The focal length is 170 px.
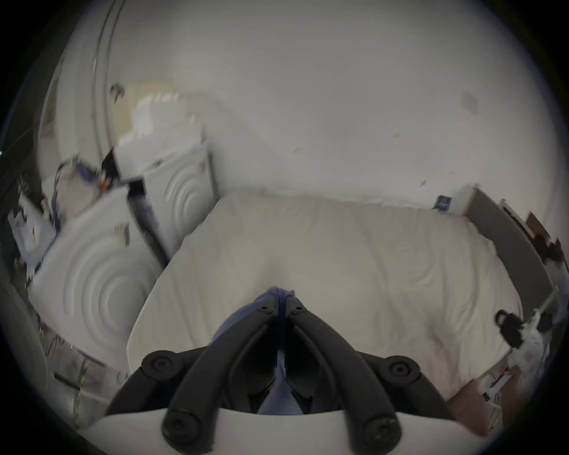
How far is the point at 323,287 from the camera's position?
1.662 ft

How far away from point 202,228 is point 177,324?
1.472 feet

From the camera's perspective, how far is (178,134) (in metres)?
0.705

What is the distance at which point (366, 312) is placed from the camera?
431 millimetres

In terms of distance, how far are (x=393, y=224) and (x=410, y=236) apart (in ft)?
0.399

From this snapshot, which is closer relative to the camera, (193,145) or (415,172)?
(193,145)

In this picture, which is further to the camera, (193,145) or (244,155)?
(244,155)

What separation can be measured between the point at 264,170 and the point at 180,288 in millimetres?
898

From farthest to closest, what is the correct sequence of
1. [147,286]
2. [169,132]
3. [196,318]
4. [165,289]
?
[169,132], [147,286], [165,289], [196,318]

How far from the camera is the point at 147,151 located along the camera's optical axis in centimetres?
52.7

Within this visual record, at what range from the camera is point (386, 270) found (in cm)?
55.1

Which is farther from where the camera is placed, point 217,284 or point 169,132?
point 169,132

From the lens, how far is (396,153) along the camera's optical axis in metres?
0.891

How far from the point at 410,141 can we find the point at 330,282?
1.071 m

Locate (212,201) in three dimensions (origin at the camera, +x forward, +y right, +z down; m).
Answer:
(1.126, -0.523, -0.194)

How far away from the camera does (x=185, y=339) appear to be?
1.142ft

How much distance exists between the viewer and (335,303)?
463 millimetres

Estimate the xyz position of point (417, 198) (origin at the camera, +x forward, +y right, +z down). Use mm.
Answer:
(1043, 1042, -233)

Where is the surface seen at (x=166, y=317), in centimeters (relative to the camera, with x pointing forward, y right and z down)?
(38.6, -36.2, 27.5)

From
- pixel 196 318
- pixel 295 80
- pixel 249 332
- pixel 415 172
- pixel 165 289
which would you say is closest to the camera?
pixel 249 332

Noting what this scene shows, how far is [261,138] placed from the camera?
38.58 inches

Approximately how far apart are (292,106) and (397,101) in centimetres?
67.3

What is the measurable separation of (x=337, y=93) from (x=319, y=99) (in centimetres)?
12.4
